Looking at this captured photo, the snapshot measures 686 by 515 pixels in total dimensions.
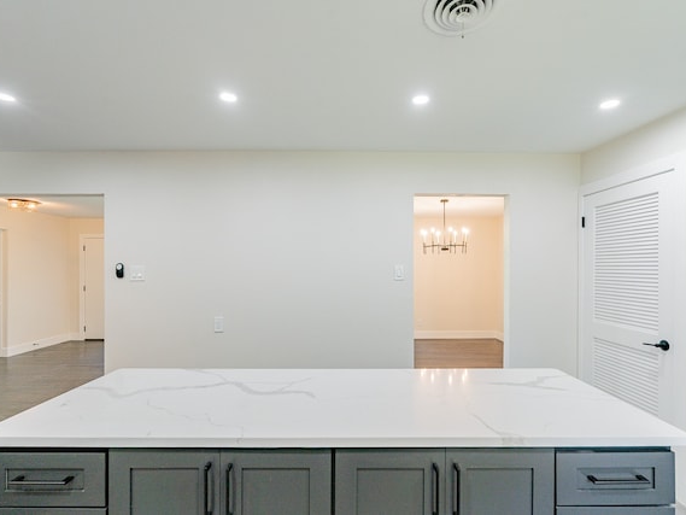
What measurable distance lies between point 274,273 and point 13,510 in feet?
7.37

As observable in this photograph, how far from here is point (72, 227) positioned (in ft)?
23.6

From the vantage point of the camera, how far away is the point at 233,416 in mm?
1250

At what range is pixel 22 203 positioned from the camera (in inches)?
211

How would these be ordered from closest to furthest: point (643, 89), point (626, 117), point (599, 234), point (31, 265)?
point (643, 89) < point (626, 117) < point (599, 234) < point (31, 265)

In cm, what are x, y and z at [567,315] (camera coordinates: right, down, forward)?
(197, 51, 327)

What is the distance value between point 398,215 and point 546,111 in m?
1.33

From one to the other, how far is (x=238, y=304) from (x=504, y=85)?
8.37ft

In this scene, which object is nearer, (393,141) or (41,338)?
(393,141)

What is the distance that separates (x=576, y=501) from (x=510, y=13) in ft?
5.63

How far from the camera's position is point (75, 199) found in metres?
5.22

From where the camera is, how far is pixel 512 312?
3.27 meters

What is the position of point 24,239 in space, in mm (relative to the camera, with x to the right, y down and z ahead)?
(-5186, -297, 6240)

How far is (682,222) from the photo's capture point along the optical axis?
225cm

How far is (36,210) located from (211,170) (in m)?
4.89

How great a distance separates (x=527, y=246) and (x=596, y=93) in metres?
1.44

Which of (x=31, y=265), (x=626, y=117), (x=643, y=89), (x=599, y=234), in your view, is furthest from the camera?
(x=31, y=265)

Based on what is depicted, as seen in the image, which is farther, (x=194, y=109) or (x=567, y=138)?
(x=567, y=138)

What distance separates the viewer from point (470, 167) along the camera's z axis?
3288 mm

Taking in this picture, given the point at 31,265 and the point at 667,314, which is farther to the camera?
the point at 31,265

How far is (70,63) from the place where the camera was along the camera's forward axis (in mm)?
1858

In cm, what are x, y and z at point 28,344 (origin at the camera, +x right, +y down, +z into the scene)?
(-516, 142, 628)

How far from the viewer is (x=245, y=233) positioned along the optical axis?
3268 millimetres
